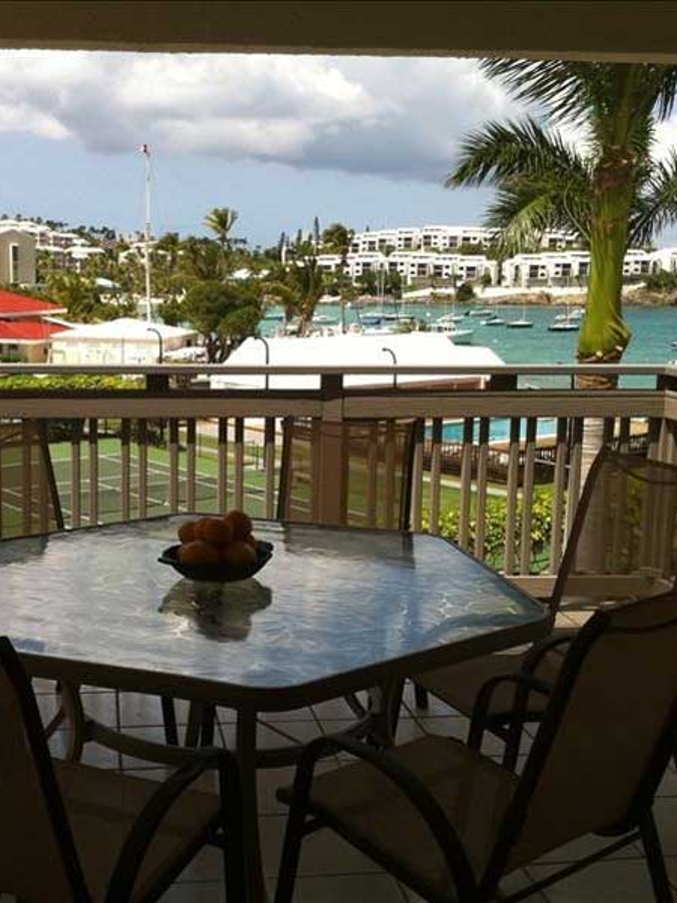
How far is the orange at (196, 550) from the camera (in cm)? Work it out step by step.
Edges: (177, 553), (220, 552)
Physical size ≈ 10.0 cm
Apparent size = sqrt((220 - 177)^2 + (553 - 552)^2) = 43 px
Focal length ≈ 1070 px
Distance from the camera = focal length * physical size / apparent size = 1070 * 10.0 / 43 = 248.8 cm
